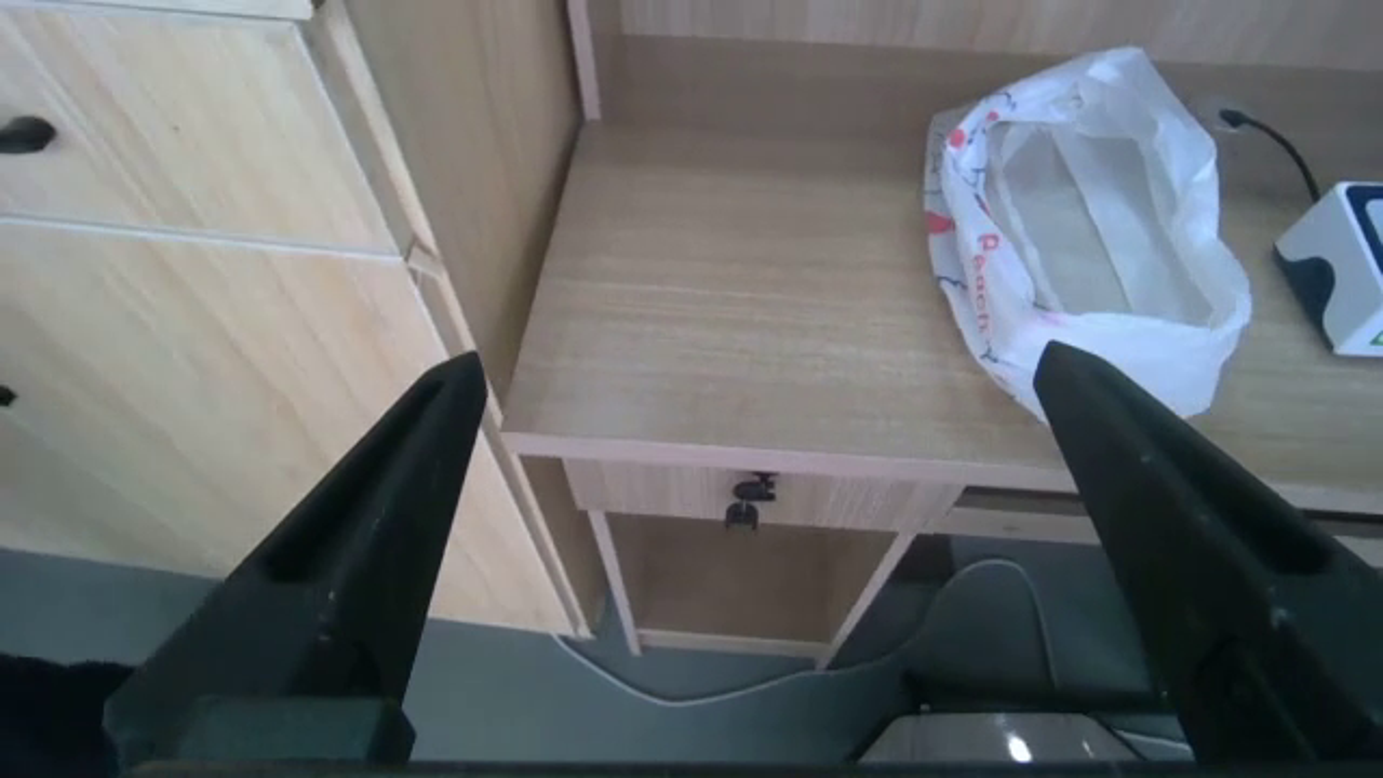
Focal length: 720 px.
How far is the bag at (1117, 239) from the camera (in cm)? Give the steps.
True size ~ 21.0 cm
Endpoints: (939, 283), (1217, 216)
Size in the image = sqrt((1217 - 939)**2 + (283 - 216)**2) = 286 px
Distance from the camera = focal length * true size / size in the image = 720 * 21.0 / 286 = 52.9 cm
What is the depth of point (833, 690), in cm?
105.0
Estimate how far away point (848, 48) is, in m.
0.71
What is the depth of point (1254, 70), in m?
0.70
